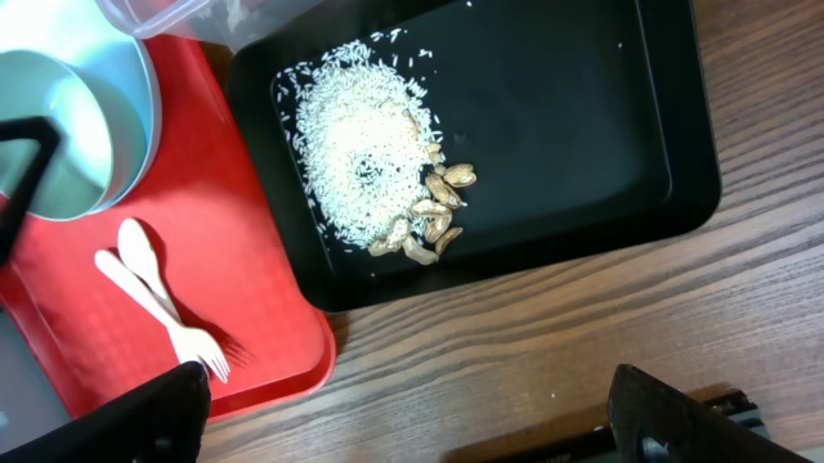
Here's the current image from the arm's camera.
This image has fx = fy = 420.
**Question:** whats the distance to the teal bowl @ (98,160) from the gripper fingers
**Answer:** The gap is 36.8 centimeters.

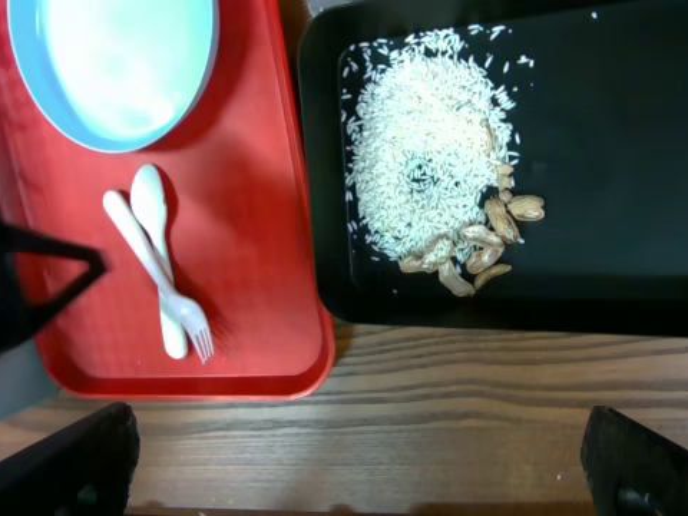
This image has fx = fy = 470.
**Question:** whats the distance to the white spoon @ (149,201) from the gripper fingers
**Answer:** The gap is 32.3 centimeters.

